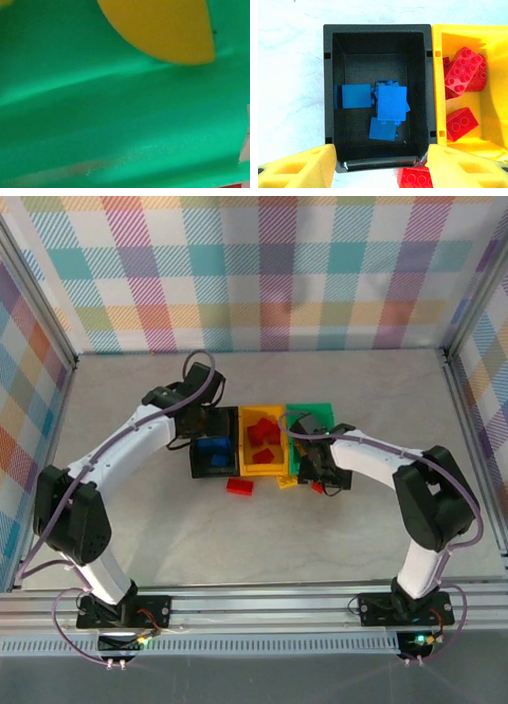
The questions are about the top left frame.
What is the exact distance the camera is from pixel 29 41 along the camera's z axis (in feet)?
0.33

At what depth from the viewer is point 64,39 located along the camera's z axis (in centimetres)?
9.9

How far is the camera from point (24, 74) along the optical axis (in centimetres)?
10.1

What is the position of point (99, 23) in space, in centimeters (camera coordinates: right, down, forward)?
(-0.6, -1.8, 9.7)

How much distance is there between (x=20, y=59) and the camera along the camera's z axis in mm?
101

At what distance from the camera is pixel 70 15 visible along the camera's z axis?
0.10 m

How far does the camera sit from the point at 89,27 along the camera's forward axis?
0.10 metres

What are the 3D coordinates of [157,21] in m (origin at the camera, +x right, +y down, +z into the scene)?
(0.006, -0.013, 0.067)

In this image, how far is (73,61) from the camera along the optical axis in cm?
10.0

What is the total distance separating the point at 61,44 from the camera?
0.10 meters

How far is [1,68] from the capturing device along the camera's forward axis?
0.10 meters
